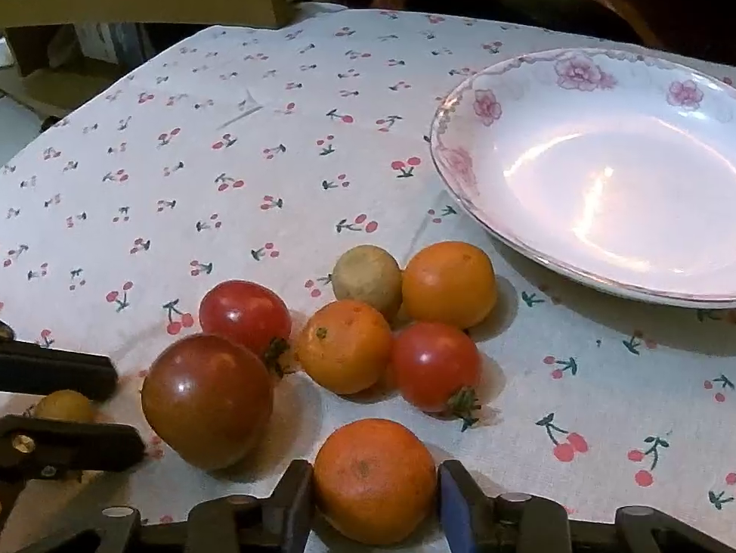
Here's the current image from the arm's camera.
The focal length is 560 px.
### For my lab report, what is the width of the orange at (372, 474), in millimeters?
33 millimetres

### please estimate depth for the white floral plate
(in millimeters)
234 millimetres

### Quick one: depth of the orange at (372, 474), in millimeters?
136 millimetres

